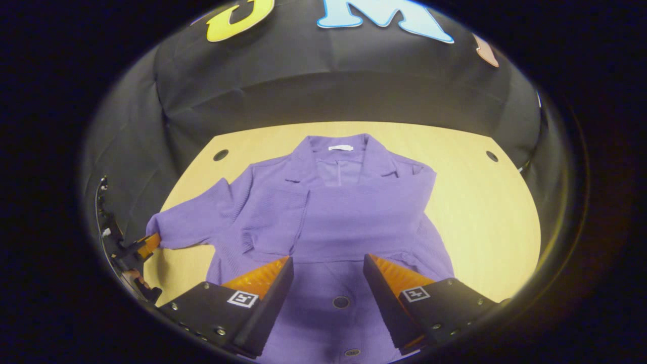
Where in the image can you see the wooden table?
[485, 212]

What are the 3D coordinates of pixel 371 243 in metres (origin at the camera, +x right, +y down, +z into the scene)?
(0.061, 0.084, 0.192)

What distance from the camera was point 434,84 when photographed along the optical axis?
29.6 centimetres

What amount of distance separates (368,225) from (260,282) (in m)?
0.17

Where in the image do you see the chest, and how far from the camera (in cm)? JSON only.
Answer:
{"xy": [283, 222], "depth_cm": 24.0}

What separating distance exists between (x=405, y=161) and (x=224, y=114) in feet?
2.01

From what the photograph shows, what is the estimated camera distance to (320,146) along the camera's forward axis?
0.36 meters

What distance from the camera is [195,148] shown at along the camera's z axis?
570mm

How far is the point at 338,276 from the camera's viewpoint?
0.18m

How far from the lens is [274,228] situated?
9.13 inches

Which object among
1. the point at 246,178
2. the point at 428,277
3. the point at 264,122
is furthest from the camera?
the point at 264,122

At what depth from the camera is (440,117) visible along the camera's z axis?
1.273 feet

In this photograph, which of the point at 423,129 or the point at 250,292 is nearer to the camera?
the point at 250,292

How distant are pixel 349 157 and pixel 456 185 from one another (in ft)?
0.83

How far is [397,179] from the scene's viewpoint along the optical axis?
0.27 m

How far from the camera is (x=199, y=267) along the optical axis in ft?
0.63

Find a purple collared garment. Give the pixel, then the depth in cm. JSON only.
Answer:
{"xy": [349, 212], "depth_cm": 24.2}

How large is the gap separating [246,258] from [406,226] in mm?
233

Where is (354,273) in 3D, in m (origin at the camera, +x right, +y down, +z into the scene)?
(0.039, 0.128, 0.179)

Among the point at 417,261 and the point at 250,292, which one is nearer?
the point at 250,292
